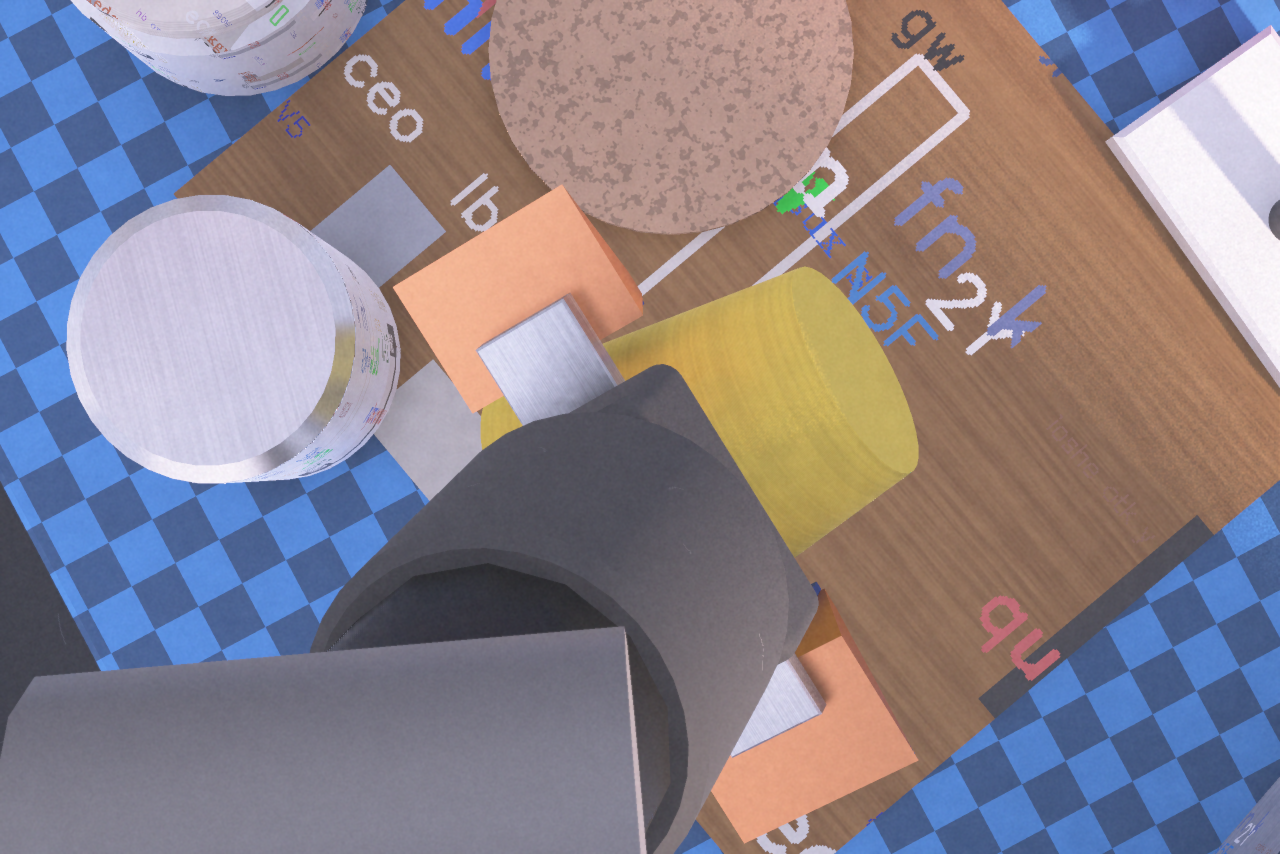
The distance separating pixel (x=1173, y=113) and the can at (x=230, y=344) is roughly 267 millimetres.
Seen from the camera, the can at (x=230, y=344) lies at a depth of 595 millimetres.
The depth offset of pixel (x=824, y=546) relative to pixel (x=253, y=666) is 339 millimetres.
From the viewpoint of this photo, pixel (x=430, y=427) is 717 millimetres away.
